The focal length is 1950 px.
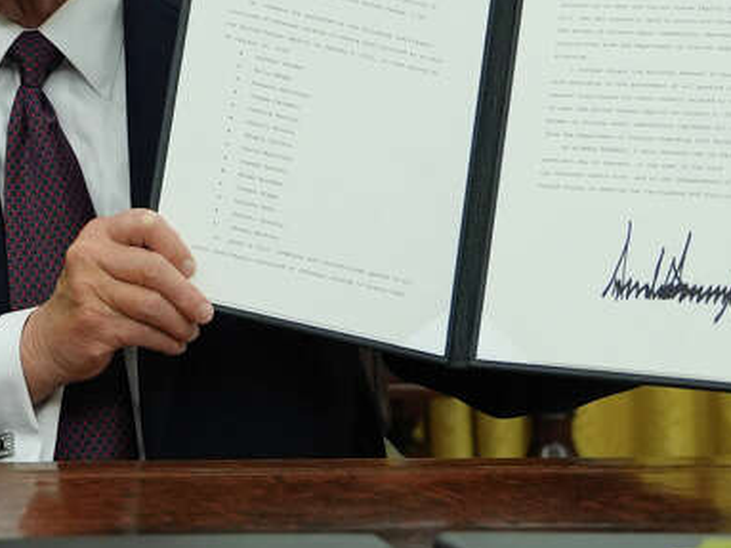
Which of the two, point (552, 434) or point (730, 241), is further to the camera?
point (552, 434)

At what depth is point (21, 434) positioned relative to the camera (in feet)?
5.46

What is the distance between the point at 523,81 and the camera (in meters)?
1.55

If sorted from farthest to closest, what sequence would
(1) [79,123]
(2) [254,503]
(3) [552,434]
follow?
1. (3) [552,434]
2. (1) [79,123]
3. (2) [254,503]

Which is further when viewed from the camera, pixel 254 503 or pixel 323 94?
pixel 323 94

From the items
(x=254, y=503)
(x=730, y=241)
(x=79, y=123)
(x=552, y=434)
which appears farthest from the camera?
(x=552, y=434)

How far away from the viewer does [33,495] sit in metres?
1.26

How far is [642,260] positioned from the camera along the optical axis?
1500 mm

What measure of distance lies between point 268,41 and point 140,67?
32cm

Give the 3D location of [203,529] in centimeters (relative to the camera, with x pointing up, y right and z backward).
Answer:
(-15, -9, -114)

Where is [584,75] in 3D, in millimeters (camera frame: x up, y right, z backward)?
(154, 169, -1531)

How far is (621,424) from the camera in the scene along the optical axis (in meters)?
3.73

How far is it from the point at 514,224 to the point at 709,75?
19 centimetres

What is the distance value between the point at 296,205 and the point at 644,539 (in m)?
0.56

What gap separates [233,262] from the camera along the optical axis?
1.50 m

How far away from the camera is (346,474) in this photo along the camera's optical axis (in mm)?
1366

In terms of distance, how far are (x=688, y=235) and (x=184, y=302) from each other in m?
0.38

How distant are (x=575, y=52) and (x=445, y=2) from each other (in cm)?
11

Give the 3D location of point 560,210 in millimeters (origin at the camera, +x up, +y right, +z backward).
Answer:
(49, 148, -1518)

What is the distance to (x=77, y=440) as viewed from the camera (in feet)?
5.56

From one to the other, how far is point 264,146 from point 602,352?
0.99ft

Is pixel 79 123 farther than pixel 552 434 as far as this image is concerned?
No

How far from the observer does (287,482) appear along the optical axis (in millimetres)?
1327
